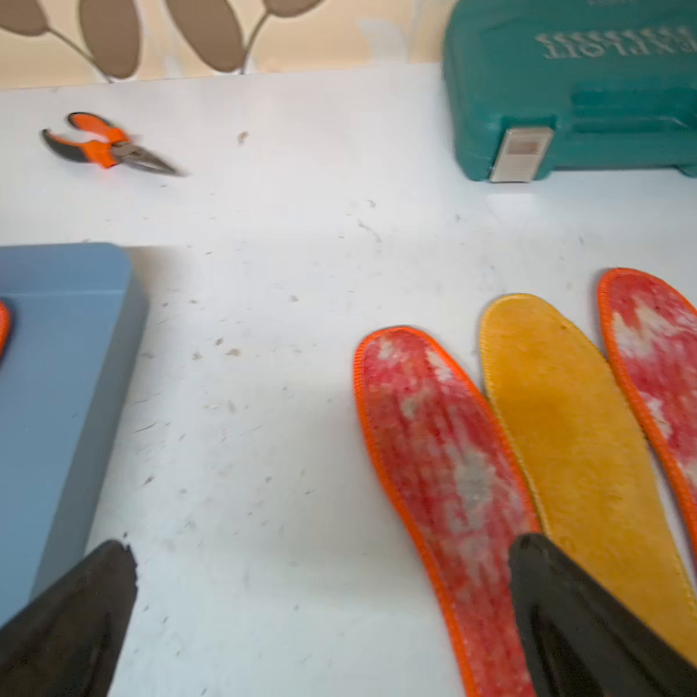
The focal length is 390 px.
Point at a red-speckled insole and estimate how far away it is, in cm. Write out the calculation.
Location: (444, 460)
Edge pixels: (408, 532), (524, 485)
Apparent size = sqrt((524 - 408)**2 + (532 - 485)**2) = 125 px
Real size ~ 6.6 cm
Depth = focal length * real size / apparent size = 390 * 6.6 / 125 = 20.6 cm
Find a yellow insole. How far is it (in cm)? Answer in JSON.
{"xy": [552, 390], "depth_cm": 23.5}
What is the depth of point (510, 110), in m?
0.290
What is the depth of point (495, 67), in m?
0.321
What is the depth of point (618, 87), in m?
0.296
